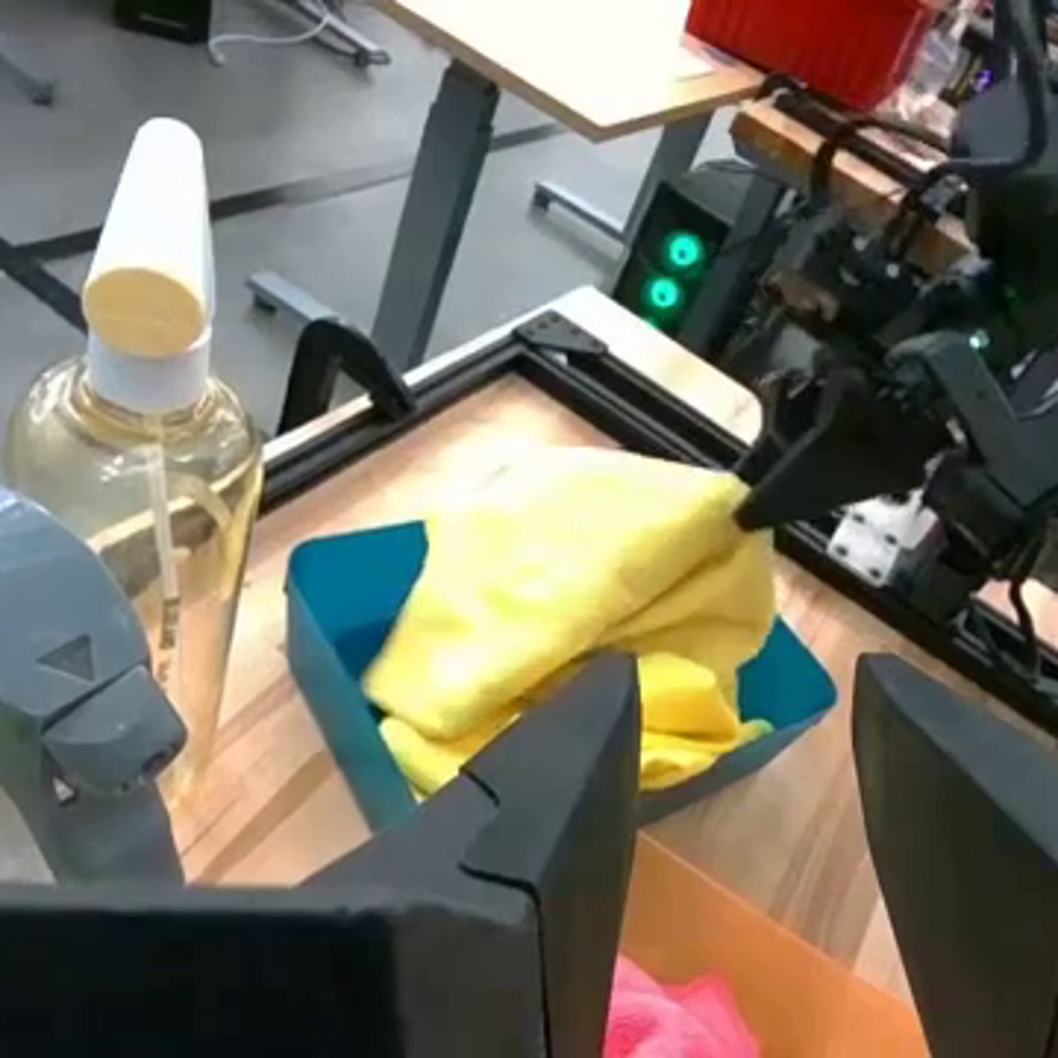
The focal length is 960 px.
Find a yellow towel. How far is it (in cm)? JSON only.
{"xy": [595, 556], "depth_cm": 45.4}
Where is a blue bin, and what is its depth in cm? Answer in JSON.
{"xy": [354, 571], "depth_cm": 46.9}
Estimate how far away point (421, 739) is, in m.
0.428
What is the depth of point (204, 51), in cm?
289.0
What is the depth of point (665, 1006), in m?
0.383
